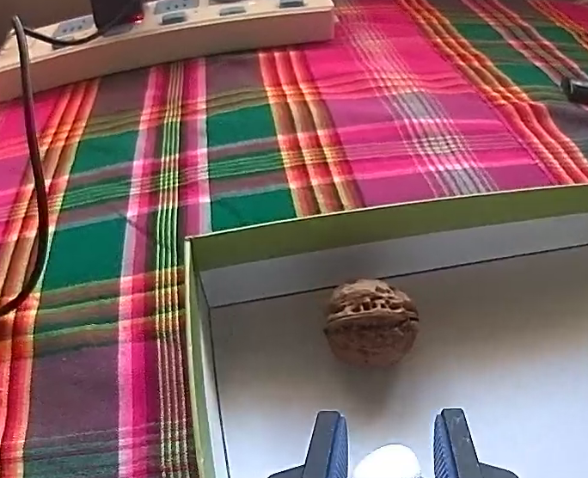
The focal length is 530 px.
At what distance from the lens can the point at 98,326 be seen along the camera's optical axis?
0.188 meters

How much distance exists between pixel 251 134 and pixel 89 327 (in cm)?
13.1

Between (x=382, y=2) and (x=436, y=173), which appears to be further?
(x=382, y=2)

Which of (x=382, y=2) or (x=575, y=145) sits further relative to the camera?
(x=382, y=2)

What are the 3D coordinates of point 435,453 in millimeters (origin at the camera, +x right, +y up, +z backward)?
(30, -47, -106)

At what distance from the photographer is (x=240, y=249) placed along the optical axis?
17.4cm

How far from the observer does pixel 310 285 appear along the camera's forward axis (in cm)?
18.9

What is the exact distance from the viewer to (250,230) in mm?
170

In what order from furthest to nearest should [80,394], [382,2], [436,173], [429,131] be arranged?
[382,2]
[429,131]
[436,173]
[80,394]

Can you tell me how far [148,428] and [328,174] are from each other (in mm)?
137

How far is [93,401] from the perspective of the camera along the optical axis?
0.166 meters

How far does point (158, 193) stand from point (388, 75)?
160 mm

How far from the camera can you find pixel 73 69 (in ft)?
1.103

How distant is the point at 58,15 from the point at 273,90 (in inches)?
13.26

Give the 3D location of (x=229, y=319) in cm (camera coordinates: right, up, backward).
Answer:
(-2.3, -2.8, -18.5)

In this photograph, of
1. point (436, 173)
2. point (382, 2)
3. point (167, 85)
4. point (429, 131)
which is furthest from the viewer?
point (382, 2)

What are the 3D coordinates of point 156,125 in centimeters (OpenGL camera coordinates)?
(-7.8, 6.4, -28.7)

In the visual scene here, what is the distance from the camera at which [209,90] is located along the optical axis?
0.311 m

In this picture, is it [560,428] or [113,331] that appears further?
[113,331]

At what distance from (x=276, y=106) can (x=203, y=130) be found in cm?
4.3

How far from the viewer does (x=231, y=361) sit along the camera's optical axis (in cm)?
17.2

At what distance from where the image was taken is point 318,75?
31.8cm

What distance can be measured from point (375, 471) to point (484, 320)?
0.098m
